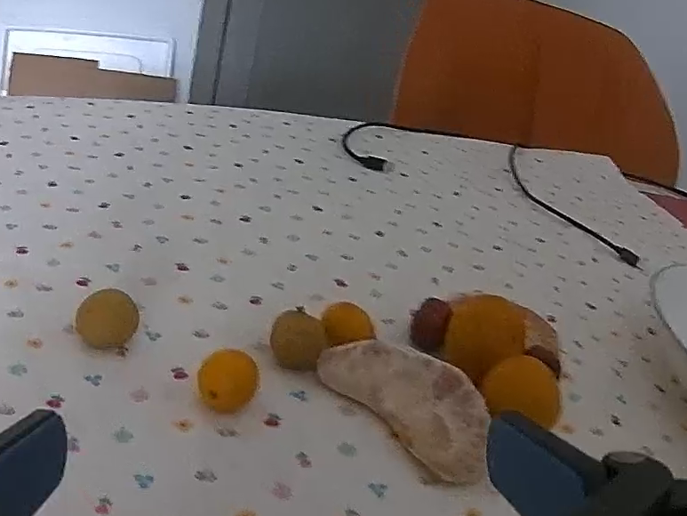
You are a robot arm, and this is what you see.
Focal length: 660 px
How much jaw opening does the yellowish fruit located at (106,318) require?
2.9 centimeters.
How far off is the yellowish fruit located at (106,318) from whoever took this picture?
28.8 centimeters.
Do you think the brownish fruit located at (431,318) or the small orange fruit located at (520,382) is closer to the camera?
The small orange fruit.
